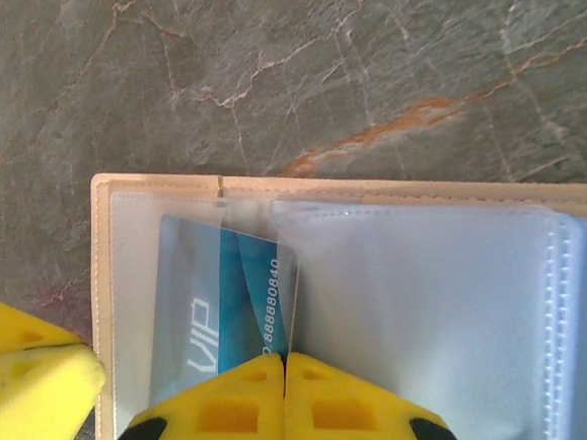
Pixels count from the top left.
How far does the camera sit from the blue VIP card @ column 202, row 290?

114 mm

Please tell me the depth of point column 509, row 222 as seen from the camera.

71 mm

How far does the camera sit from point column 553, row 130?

70 mm

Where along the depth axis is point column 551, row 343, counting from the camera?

67 mm

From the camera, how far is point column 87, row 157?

162 mm

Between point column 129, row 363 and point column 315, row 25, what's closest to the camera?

point column 315, row 25

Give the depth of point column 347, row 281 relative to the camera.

90 mm

